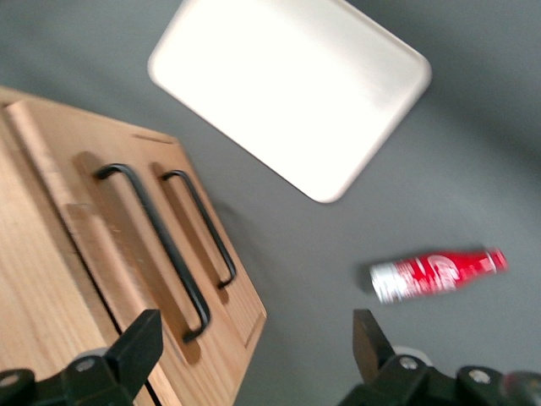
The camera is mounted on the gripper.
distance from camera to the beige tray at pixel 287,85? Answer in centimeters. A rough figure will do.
51cm
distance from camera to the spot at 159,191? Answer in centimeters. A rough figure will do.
38cm
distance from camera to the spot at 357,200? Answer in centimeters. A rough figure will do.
51cm
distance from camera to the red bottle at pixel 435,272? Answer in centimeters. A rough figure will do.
48cm
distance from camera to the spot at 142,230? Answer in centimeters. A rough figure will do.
29cm
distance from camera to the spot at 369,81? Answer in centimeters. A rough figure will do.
49cm
